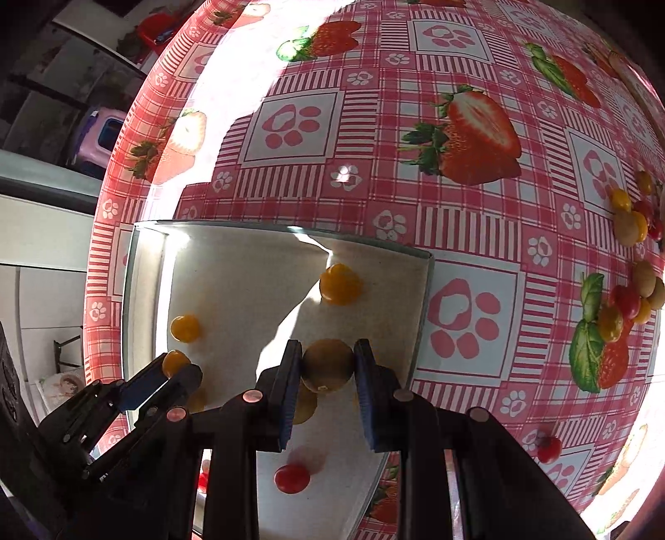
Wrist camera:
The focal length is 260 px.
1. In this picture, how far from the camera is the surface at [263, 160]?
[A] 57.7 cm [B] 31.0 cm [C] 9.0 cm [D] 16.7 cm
[D] 16.7 cm
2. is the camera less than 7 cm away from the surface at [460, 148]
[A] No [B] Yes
[A] No
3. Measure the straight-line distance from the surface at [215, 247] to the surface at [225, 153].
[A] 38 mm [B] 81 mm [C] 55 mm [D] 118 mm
[B] 81 mm
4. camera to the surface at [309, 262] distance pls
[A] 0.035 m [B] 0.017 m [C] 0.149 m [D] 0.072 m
[C] 0.149 m
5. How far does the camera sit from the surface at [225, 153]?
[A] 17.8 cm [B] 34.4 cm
[A] 17.8 cm
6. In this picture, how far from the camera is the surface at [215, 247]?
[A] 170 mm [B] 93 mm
[A] 170 mm
